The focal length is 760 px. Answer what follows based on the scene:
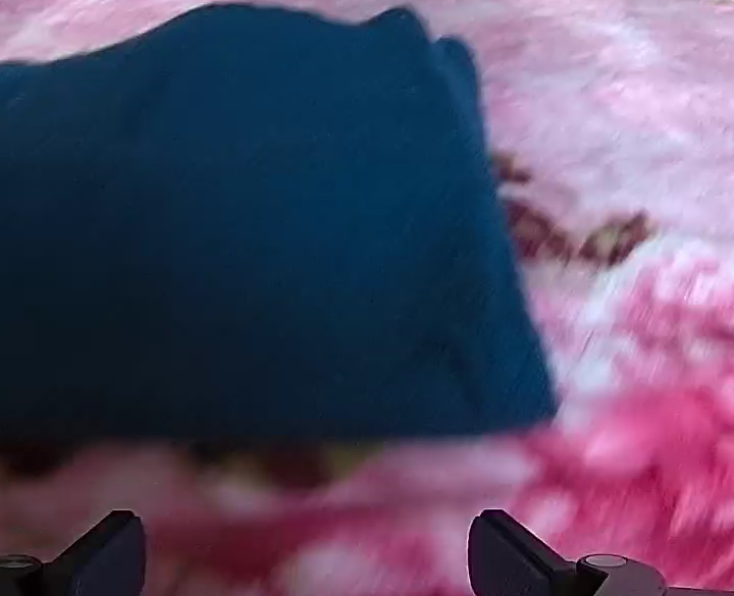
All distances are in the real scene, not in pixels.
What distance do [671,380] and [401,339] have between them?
0.09 metres

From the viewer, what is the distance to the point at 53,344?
0.709 feet

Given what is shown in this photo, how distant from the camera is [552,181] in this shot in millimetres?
317

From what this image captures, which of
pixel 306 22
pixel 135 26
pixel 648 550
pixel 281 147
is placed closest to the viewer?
pixel 648 550

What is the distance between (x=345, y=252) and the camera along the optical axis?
23.9cm

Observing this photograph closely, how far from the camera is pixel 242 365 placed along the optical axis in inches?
8.52

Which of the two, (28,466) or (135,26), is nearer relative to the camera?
(28,466)

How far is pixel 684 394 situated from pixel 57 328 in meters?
0.20

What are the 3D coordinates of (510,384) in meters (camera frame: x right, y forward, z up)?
(0.041, 0.213, -0.024)

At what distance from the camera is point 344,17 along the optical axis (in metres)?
0.53

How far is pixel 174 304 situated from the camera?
0.740ft

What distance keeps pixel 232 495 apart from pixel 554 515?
0.09 meters

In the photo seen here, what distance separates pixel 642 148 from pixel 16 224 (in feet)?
0.90

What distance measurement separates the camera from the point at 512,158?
33.6cm

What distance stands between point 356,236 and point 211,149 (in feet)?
0.24

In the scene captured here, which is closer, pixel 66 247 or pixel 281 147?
pixel 66 247

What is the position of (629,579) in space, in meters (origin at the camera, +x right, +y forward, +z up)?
(0.034, 0.088, -0.035)

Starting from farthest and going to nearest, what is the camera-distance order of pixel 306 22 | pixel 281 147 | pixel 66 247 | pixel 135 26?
pixel 135 26, pixel 306 22, pixel 281 147, pixel 66 247

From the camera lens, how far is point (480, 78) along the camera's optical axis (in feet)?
1.35

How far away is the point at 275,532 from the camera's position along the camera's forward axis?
195 mm

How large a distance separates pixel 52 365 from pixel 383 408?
9.9 cm

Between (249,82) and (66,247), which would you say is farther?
(249,82)

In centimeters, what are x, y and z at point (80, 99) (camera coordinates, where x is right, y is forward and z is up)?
(-12.6, 31.4, 9.0)
